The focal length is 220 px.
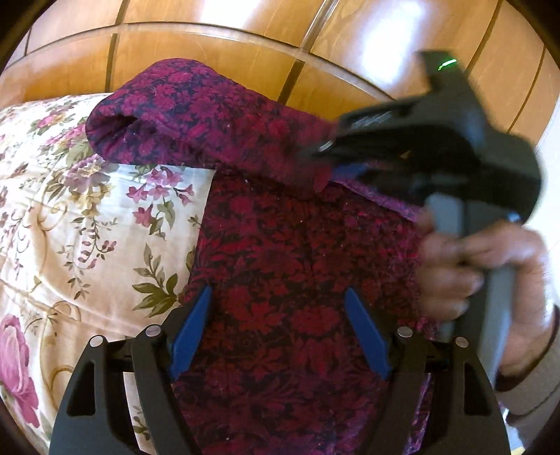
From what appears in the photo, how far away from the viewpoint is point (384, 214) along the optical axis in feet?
0.71

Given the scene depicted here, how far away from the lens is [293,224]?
0.17m

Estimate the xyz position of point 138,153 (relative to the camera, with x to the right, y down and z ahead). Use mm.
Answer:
(-126, -73, 155)

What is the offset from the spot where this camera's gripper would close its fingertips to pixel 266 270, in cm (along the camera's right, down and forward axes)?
(-0.8, -1.2, 0.6)

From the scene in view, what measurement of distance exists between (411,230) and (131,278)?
271 millimetres

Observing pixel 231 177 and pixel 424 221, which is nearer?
pixel 424 221

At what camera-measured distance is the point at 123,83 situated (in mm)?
271

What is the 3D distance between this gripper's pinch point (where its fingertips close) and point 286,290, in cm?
0.5

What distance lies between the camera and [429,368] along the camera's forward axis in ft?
0.19

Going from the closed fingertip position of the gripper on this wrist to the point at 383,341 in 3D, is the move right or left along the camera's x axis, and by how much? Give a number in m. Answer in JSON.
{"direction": "right", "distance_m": 0.041}

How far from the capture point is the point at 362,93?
36.7 centimetres

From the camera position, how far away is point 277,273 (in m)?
0.14

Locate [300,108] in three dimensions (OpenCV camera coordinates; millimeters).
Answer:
(45, -262, 393)

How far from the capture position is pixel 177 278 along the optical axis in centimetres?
12.2

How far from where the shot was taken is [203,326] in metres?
0.09

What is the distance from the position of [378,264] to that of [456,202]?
0.09m

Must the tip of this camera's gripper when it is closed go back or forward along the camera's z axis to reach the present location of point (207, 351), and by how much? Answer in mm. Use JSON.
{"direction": "back", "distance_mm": 37}

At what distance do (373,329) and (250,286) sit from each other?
0.07 metres

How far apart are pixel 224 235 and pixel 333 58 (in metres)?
0.41

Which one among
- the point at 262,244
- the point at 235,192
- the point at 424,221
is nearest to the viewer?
the point at 424,221

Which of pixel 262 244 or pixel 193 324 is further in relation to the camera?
pixel 262 244

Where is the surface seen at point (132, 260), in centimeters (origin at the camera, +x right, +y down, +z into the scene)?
(-9.3, 1.7, 11.5)

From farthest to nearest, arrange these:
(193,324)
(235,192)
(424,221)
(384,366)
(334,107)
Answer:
(334,107) > (235,192) > (424,221) > (193,324) > (384,366)

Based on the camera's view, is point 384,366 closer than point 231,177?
Yes

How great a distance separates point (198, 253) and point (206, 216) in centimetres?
3.2

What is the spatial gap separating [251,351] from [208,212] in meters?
0.10

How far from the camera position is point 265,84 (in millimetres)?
347
